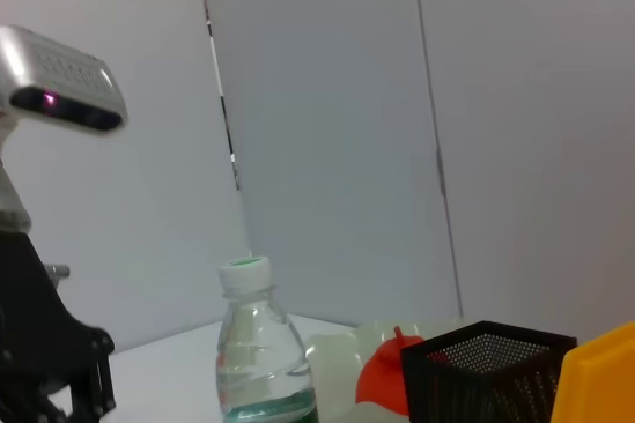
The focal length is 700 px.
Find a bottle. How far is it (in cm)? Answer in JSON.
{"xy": [267, 407], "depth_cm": 41.7}
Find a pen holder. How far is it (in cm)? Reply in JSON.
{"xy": [479, 414], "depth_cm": 37.3}
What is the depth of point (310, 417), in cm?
42.7
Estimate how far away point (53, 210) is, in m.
0.92
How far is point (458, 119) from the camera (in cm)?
66.7
